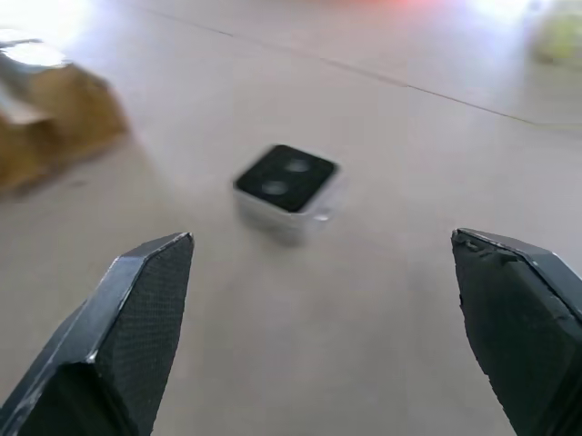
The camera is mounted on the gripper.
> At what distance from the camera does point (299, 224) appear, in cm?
Estimated at 15.8 cm.
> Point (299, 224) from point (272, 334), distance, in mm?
Close to 52 mm.
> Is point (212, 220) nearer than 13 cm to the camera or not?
Nope.
